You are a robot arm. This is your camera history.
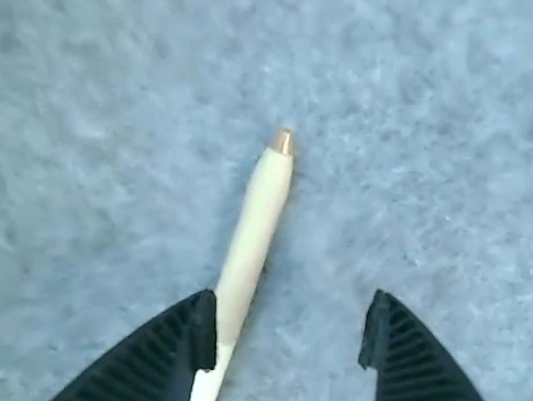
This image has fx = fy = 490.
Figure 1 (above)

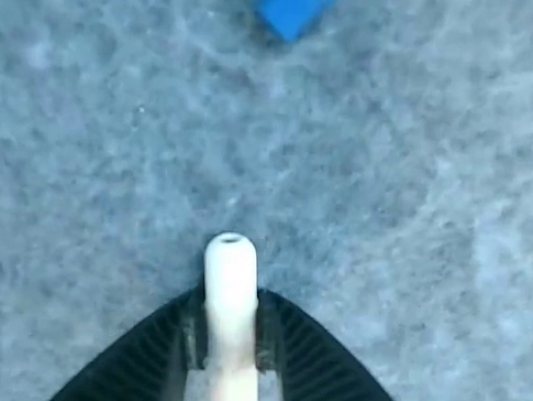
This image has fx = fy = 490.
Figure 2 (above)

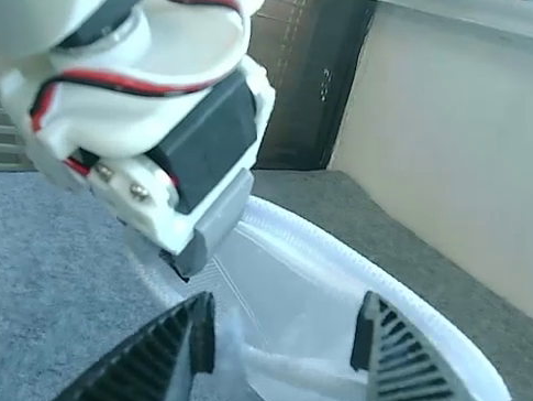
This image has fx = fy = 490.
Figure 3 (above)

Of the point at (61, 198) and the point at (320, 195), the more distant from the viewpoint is the point at (320, 195).
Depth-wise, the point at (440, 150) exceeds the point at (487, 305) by 8.5 cm.
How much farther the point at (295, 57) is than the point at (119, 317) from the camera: 32.4 cm.
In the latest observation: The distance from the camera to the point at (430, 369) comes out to 9.6 cm.
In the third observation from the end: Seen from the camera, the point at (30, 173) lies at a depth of 14.5 cm.
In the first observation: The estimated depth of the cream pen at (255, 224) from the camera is 14.2 cm.
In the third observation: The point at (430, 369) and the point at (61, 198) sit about 47.1 cm from each other.
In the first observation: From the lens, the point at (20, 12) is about 13.0 cm away.
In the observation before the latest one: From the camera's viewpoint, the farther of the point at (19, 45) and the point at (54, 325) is the point at (54, 325).
